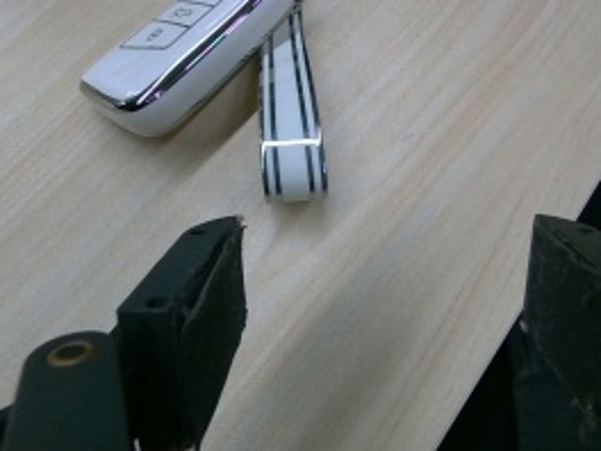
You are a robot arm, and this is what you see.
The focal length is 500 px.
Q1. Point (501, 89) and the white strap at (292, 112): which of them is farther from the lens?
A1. Point (501, 89)

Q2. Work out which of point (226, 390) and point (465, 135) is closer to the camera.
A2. Point (226, 390)

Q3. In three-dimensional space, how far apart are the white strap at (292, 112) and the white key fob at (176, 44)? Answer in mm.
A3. ~39 millimetres

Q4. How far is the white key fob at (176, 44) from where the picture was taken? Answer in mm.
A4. ~145 millimetres

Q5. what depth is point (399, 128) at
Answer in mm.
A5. ~161 millimetres

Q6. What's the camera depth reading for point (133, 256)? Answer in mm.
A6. ~151 millimetres

